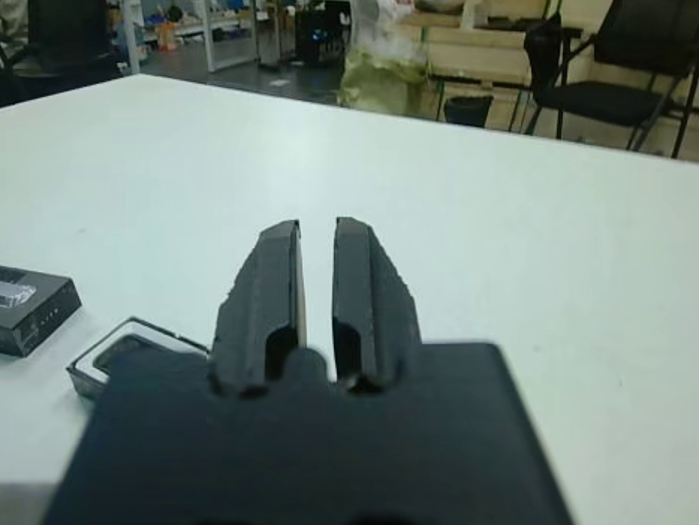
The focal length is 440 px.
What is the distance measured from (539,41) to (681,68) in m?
0.592

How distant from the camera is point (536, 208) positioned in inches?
17.92

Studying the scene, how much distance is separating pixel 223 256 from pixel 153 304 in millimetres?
74

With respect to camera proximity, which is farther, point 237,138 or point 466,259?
point 237,138

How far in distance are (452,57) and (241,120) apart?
225.3 cm

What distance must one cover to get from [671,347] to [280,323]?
0.318 meters

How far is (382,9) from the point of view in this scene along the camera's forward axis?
100.13 inches

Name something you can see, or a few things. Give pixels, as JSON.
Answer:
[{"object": "box", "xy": [117, 353]}]

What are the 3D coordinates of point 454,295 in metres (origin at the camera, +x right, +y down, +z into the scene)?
(0.078, 0.024, 0.340)

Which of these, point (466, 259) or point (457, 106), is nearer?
point (466, 259)

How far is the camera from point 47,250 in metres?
0.369

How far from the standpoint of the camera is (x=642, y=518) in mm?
212

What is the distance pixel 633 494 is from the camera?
222 millimetres

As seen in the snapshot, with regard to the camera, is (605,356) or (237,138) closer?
(605,356)

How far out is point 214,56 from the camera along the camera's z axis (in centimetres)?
393.7

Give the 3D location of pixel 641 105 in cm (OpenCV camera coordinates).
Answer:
(120.4, -65.1, 189.6)

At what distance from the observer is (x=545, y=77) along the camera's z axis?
2.178 m

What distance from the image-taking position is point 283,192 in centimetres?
47.4
